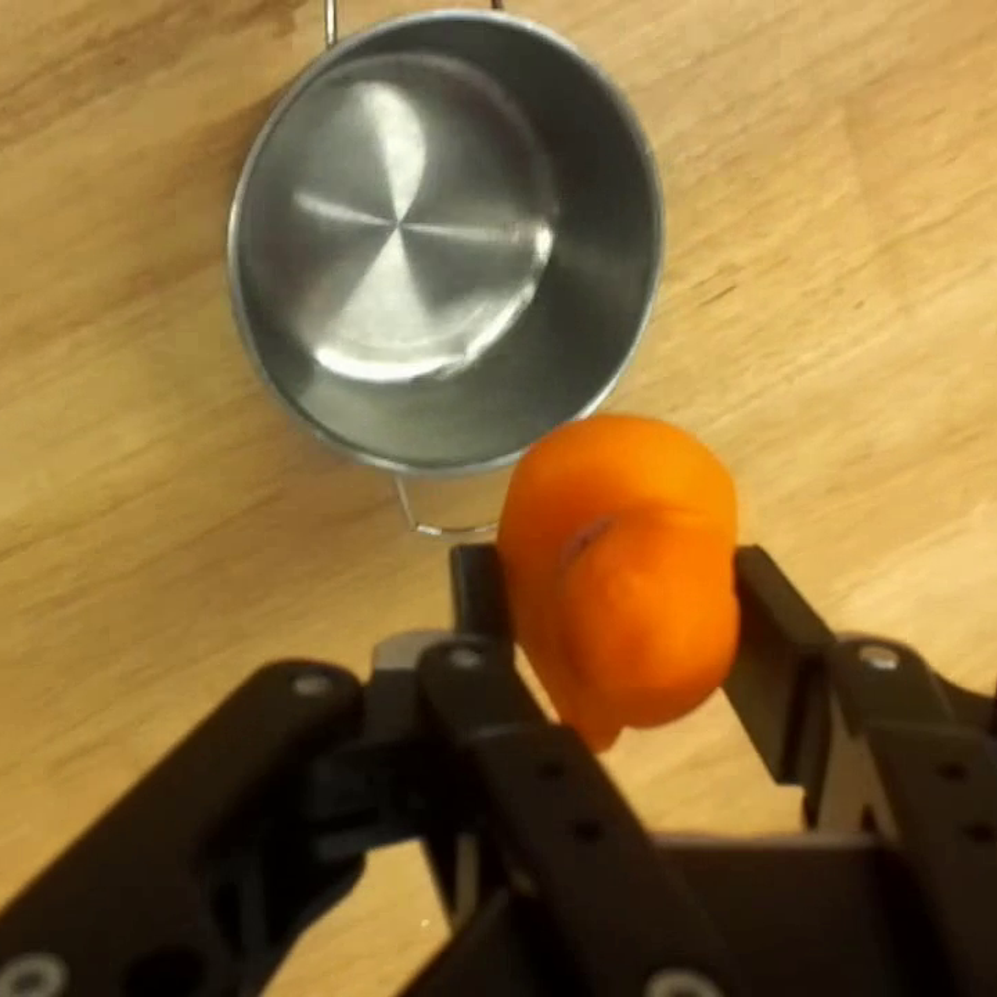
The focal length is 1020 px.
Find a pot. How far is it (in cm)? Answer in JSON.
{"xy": [607, 263], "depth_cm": 25.4}
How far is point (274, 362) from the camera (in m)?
0.246
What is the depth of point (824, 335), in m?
0.322
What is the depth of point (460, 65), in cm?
24.8
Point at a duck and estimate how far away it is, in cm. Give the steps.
Position in the image: (621, 477)
Opposite edges: (595, 416), (658, 726)
Apparent span = √((658 - 595)² + (726 - 416)²) = 316 px
Real span ≈ 5.0 cm
Depth = focal length × real span / apparent span = 1020 × 5.0 / 316 = 16.1 cm
